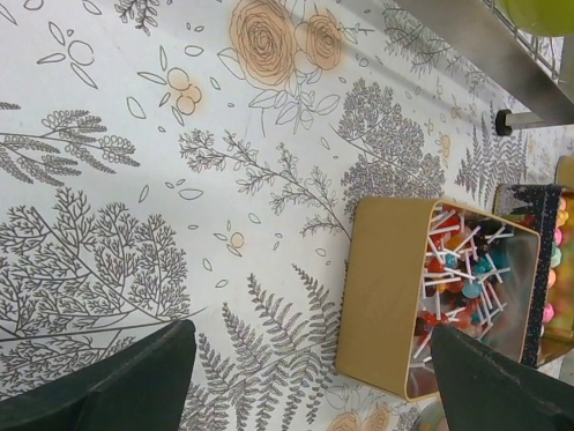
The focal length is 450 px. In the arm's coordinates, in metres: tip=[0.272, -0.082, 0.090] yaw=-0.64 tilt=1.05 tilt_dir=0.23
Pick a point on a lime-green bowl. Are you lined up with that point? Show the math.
Lime-green bowl: at (545, 16)
Where the gripper would land if lowered straight down: (188, 301)
Gap right in the image ≈ 0.179 m
Gap up in the image ≈ 0.146 m
Image right, in the arm's axes = (cos(yaw), sin(yaw)) = (cos(-0.64), sin(-0.64)) = (0.802, -0.597)
Image up, in the arm's axes = (-sin(yaw), cos(yaw)) = (0.597, 0.802)
Move = gap right · image right + gap up · image up = 0.179 · (0.802, -0.597) + 0.146 · (0.597, 0.802) = (0.231, 0.010) m
New position = tip + move = (0.272, -0.082) + (0.231, 0.010) = (0.503, -0.072) m
Distance to move = √(0.231² + 0.010²) = 0.231 m
Lined up (within 0.02 m)? 0.231 ≥ 0.02, so no
